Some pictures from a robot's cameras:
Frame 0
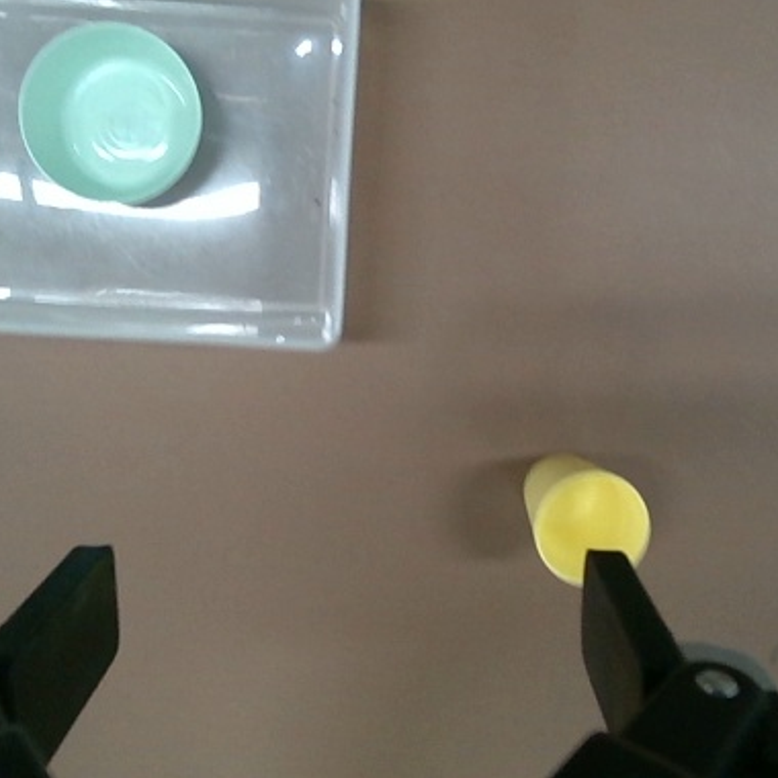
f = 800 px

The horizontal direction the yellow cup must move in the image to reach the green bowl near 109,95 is left.
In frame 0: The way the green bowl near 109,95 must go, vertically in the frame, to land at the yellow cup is down.
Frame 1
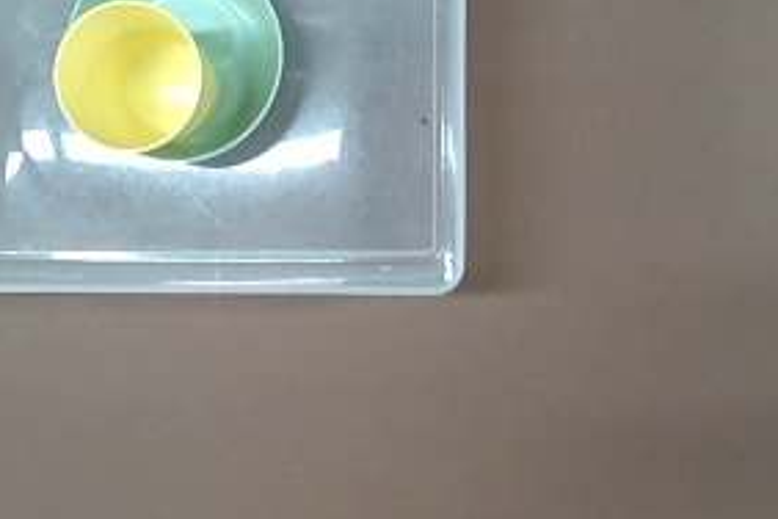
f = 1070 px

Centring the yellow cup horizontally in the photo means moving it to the right.
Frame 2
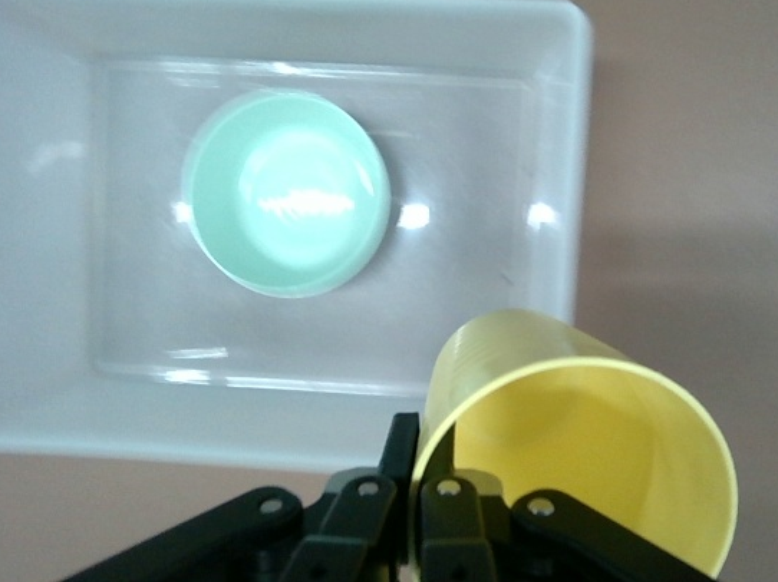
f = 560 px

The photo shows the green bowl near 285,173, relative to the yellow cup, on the left.
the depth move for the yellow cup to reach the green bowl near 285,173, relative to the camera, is farther
